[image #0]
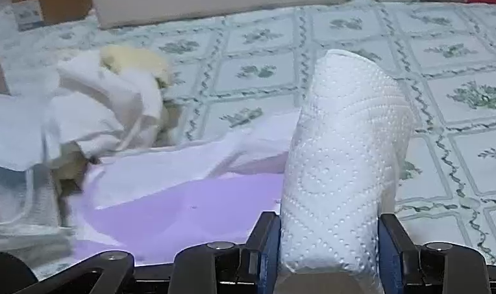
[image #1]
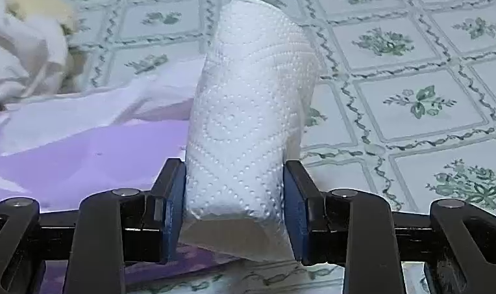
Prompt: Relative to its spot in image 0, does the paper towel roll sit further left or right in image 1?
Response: Left

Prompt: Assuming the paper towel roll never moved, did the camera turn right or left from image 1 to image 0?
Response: Left

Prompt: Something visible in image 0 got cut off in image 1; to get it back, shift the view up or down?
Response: Up

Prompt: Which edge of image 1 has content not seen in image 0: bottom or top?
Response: Bottom

